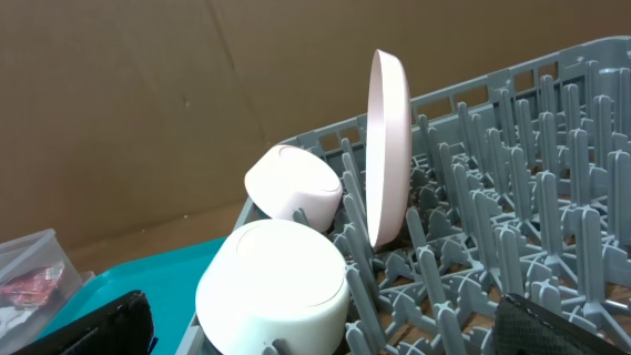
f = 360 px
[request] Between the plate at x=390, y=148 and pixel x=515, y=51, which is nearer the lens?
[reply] The plate at x=390, y=148
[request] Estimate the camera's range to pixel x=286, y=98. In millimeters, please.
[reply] 587 millimeters
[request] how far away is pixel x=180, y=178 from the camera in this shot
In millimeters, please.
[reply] 669 millimeters
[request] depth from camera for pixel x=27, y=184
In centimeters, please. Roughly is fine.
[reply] 70 centimeters
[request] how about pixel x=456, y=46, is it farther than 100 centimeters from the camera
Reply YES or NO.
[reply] NO
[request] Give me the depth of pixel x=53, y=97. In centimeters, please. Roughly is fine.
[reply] 62 centimeters
